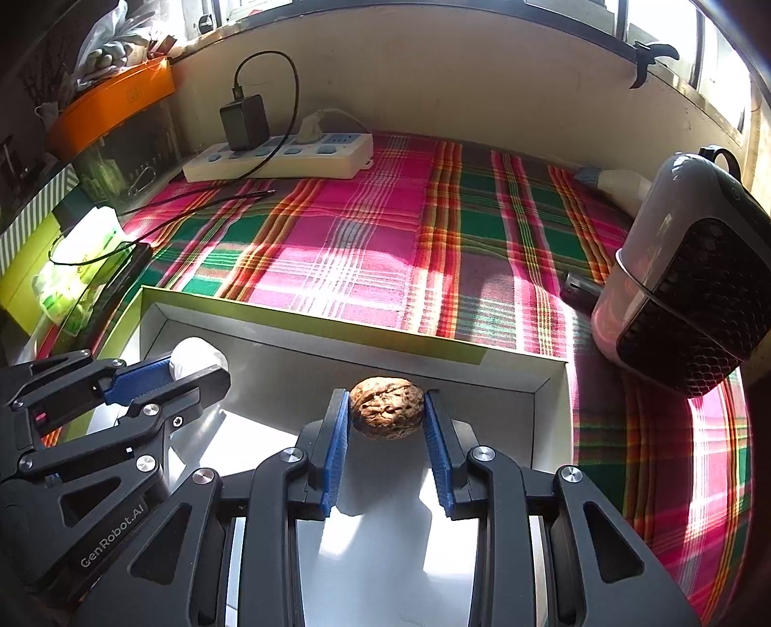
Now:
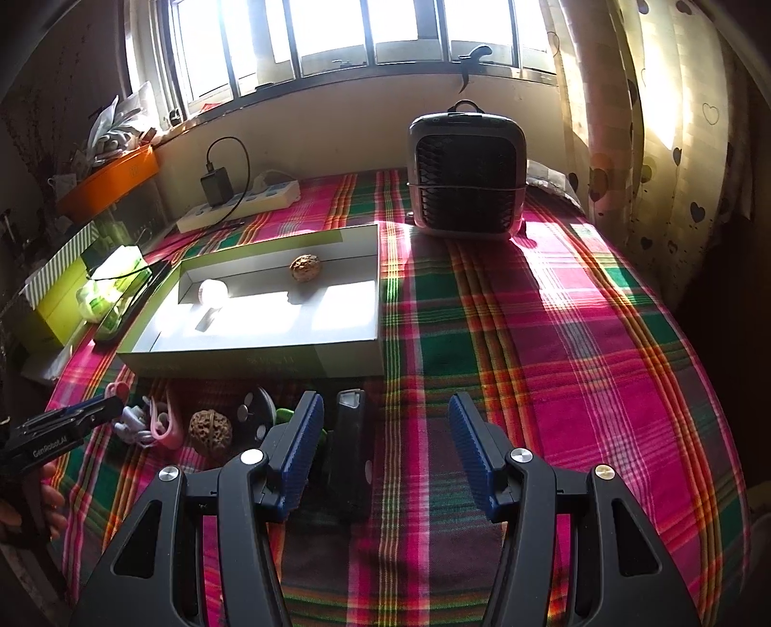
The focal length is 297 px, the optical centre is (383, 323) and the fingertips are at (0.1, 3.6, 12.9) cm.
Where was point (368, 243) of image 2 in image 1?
[531, 376]
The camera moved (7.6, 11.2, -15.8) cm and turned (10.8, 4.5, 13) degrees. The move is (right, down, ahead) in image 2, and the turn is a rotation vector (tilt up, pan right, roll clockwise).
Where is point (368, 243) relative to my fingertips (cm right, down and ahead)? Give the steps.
Match in image 1: (531, 376)
Lens distortion: large, but it has little effect on this depth
Without the rotation = (531, 376) rotated by (-10.8, -4.5, -13) degrees = (523, 400)
Parallax in y = 400 − 243 = 157 px
Pixels from centre = 400 − 323 = 77 px
Depth = (focal length × move down − pixels from centre × move ahead) / parallax = (297 × 11.2 − 77 × (-15.8)) / 157 = (3326.4 − (-1216.6)) / 157 = 4543 / 157 = 28.9 cm
Right of the camera ≈ -1.4 cm
Down from the camera ≈ -8.0 cm
From the fingertips = (right, down, depth) − fingertips = (-1.4, -8.0, 28.9) − (0.1, 3.6, 12.9) = (-1.5, -11.6, 16.0) cm
Is that point where the fingertips would close? no
